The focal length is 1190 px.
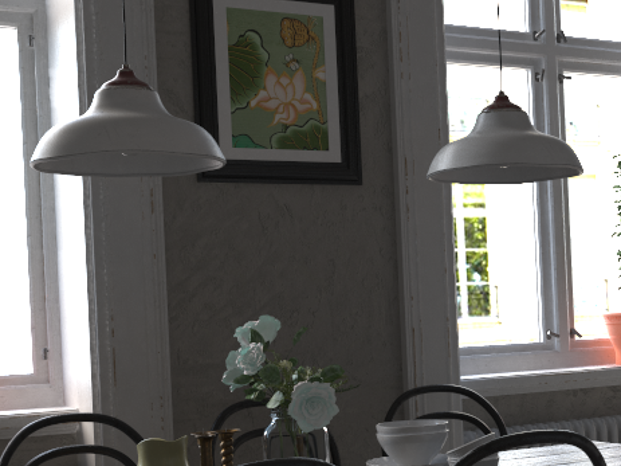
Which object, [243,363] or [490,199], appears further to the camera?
[490,199]

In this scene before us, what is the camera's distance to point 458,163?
8.88 feet

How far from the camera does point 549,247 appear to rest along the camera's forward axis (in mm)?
4448

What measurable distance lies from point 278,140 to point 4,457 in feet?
3.95

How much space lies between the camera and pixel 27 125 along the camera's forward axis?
3.75 metres

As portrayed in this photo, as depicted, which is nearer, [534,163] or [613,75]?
[534,163]

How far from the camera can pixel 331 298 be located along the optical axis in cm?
365

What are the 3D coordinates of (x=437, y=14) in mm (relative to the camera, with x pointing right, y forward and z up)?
(410, 3853, 701)

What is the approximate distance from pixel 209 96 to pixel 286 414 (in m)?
1.40

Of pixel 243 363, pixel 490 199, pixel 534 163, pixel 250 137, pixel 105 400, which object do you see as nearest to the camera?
pixel 243 363

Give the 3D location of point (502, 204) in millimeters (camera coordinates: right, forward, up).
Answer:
(1386, 8566, 210)

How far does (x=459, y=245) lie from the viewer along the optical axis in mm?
8395

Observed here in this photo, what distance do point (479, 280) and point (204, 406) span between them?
5.20 metres

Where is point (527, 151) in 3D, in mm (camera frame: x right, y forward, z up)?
(489, 2666, 187)

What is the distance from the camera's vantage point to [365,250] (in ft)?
12.2

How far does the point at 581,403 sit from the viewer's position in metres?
4.24

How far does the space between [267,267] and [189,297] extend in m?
0.25

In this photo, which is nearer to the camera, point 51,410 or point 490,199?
point 51,410

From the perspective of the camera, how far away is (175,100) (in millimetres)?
3515

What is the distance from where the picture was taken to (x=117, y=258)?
3.38 m

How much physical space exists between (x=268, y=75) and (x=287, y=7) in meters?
0.22

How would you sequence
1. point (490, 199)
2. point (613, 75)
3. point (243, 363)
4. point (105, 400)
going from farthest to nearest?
point (490, 199) → point (613, 75) → point (105, 400) → point (243, 363)

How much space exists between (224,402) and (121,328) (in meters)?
0.37
